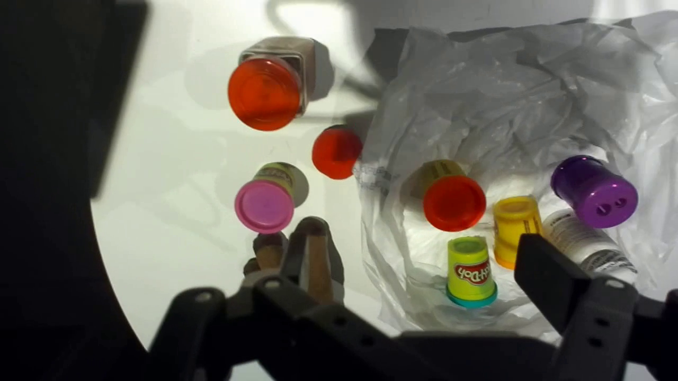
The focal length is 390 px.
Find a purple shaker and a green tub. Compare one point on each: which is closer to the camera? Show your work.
Purple shaker: pixel (592, 191), depth ≈ 30.6 cm
Green tub: pixel (470, 270), depth ≈ 36.9 cm
Comparison: 30.6 < 36.9
Answer: purple shaker
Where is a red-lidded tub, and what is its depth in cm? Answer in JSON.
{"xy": [454, 204], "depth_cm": 32.2}
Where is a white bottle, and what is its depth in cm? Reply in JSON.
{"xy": [574, 241], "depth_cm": 32.9}
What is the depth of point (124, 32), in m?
0.319
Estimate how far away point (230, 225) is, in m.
0.411
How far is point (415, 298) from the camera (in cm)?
36.3
